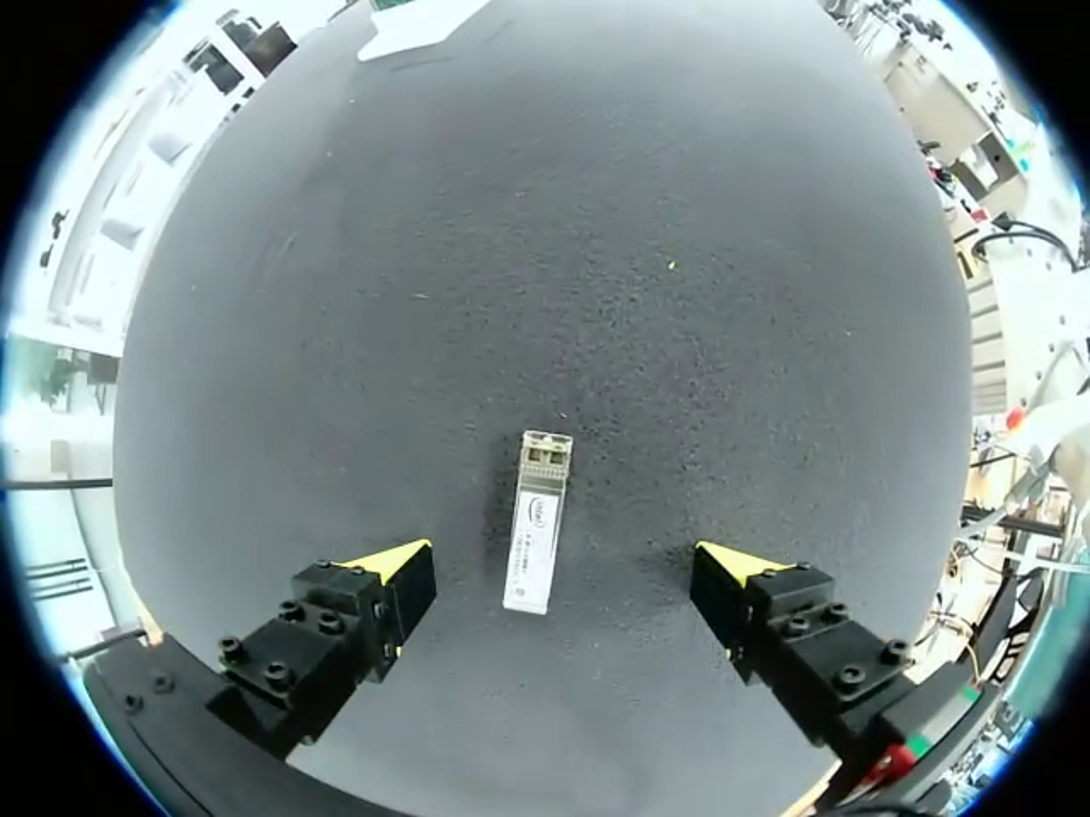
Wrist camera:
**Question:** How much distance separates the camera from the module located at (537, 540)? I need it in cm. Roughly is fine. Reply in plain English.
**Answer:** The z-distance from the camera to the module located at (537, 540) is 10 cm.

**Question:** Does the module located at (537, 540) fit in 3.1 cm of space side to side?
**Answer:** yep

